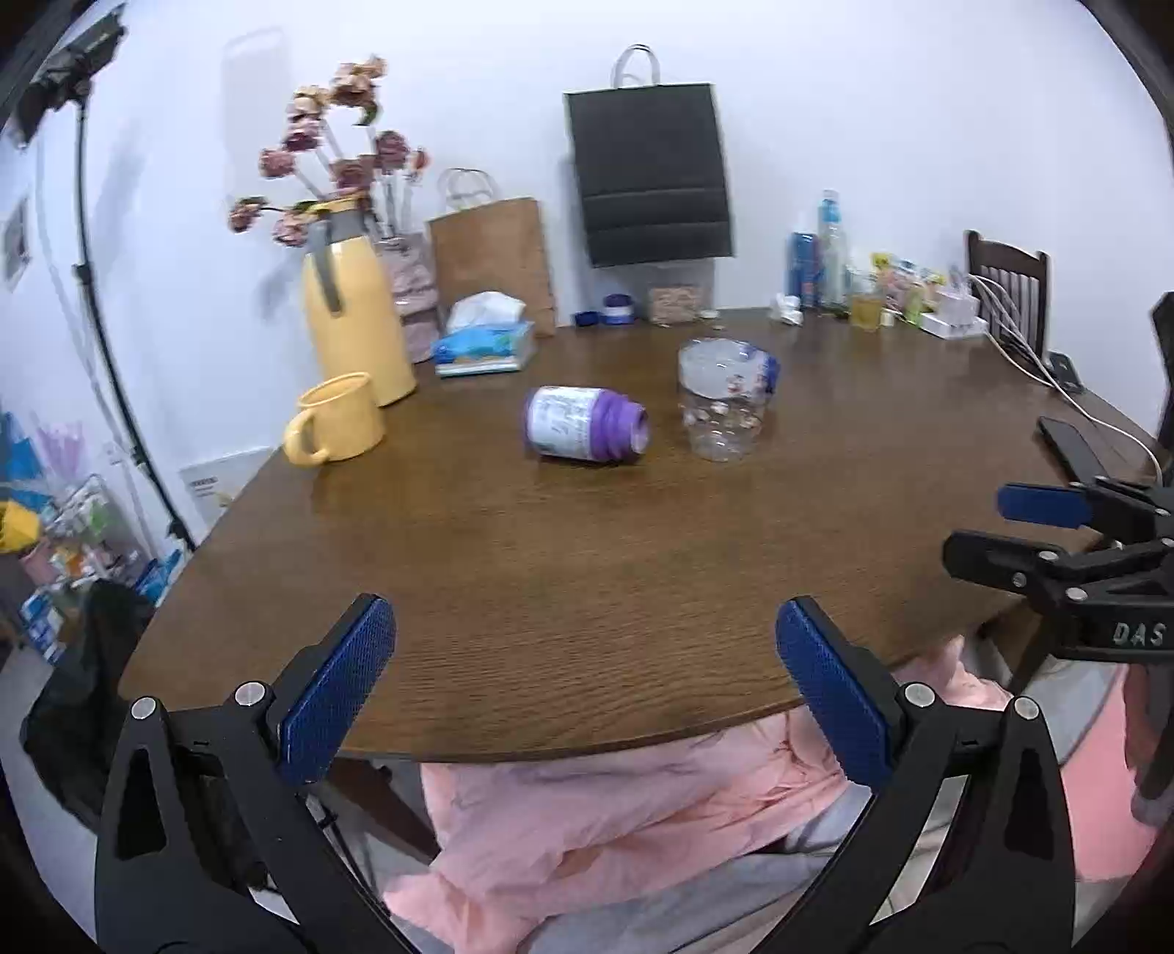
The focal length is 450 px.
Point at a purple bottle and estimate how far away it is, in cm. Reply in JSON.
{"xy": [601, 425], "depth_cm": 35.4}
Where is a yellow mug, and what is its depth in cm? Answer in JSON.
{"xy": [340, 412], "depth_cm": 44.7}
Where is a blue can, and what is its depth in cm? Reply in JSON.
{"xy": [805, 249], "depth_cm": 76.2}
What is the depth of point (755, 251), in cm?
80.6
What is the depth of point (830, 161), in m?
0.685
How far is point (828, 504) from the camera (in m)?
0.308
